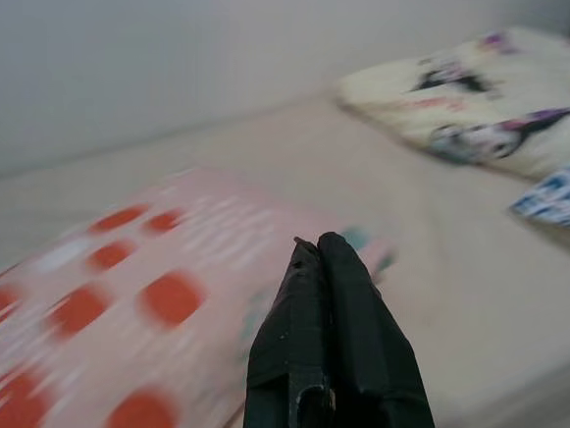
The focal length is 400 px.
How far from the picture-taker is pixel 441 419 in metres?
0.438

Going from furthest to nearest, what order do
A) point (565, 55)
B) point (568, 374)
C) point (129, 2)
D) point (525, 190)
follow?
point (565, 55) → point (129, 2) → point (525, 190) → point (568, 374)

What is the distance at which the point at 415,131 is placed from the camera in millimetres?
843

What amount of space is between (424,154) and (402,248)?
0.291m

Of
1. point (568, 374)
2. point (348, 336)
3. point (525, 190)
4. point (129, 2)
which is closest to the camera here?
point (348, 336)

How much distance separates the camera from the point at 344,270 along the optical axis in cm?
8.1

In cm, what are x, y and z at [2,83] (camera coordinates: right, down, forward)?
(-60.6, -27.9, 84.1)

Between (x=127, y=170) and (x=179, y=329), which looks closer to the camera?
(x=179, y=329)

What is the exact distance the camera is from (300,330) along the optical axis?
2.77 inches

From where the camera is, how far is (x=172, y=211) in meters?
0.500

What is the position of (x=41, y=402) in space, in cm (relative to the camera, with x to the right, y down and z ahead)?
(-19.5, 15.1, 31.4)

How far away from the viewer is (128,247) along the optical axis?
0.444 m

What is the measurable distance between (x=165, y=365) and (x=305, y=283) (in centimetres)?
31.9

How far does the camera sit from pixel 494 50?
3.544 ft

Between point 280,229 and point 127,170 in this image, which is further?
point 127,170

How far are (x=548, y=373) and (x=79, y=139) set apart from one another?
1001 millimetres

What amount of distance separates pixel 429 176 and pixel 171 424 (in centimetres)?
63.6

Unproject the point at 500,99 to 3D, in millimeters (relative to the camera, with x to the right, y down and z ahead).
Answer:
(483, -256, 901)

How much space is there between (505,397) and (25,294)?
0.530 meters

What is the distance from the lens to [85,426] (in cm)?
31.3

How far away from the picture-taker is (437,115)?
2.789ft

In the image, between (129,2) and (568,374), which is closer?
(568,374)

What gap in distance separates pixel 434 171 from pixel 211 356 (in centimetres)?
59.4
